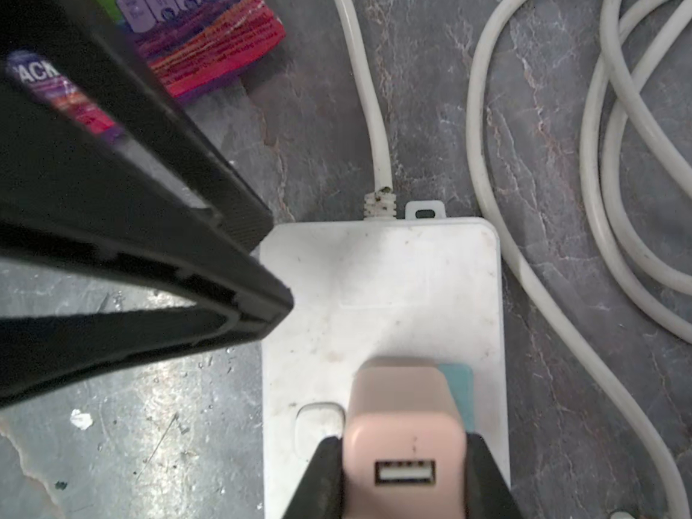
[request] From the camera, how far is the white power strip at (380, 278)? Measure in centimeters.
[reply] about 13.1 cm
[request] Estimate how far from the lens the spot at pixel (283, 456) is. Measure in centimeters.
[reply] about 13.5 cm
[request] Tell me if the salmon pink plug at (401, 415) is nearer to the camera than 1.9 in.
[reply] no
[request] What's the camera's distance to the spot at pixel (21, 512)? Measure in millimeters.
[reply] about 171 mm
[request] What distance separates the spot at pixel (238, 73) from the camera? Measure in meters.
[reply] about 0.164 m
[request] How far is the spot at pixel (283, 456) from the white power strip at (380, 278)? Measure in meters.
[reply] about 0.060 m
